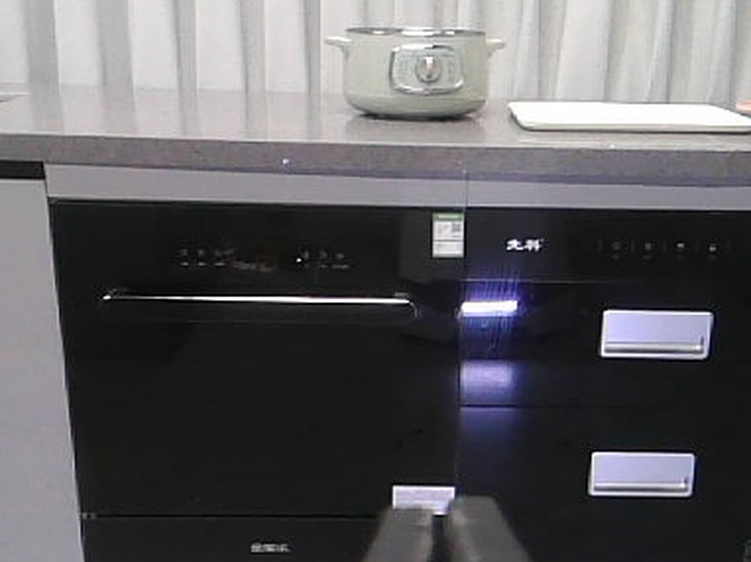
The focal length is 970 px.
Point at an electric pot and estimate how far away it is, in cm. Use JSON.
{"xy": [404, 69], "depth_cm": 152.4}
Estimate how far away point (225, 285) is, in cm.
142.0
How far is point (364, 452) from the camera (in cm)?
151.5
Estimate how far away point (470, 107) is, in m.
1.596
